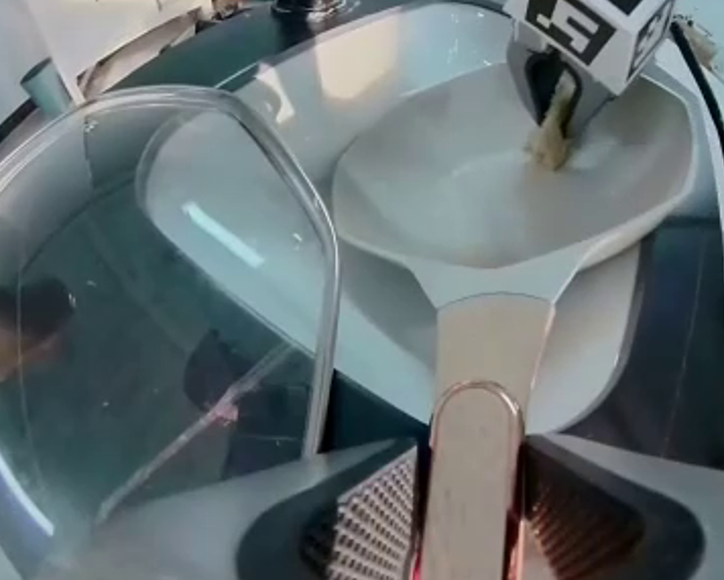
Checking: how far is pixel (381, 143) from my camera right now, in centimeters? Round it. Write numbers in words.
Answer: Thirty-one centimetres.
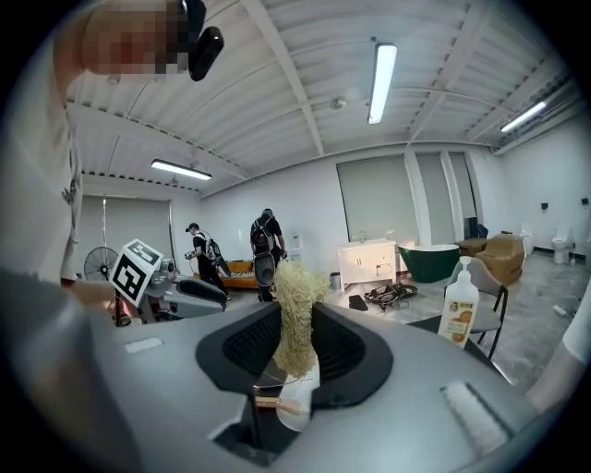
Checking: how far is pixel (249, 301) from my camera right now, in centimeters? Round it. Write numbers in words.
Answer: Two hundred thirty-six centimetres.
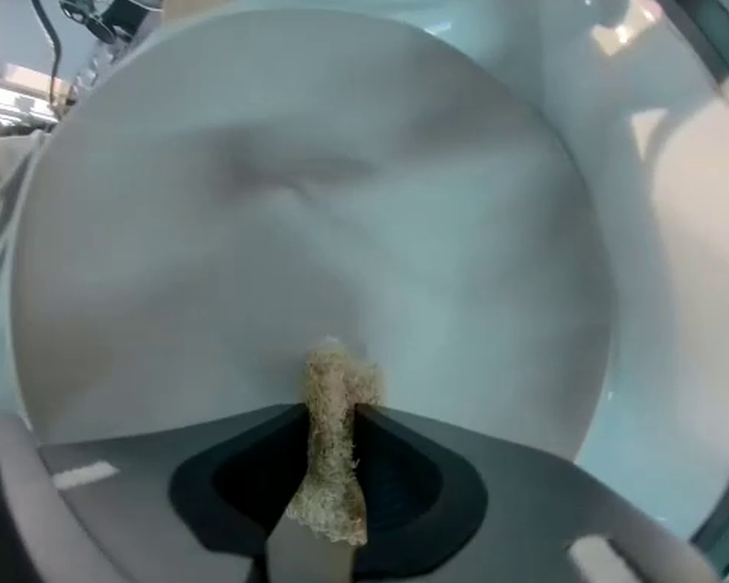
Checking: how far is pixel (402, 435) from my camera right now, in centimeters? Round it. Write numbers in words.
Answer: Eight centimetres.
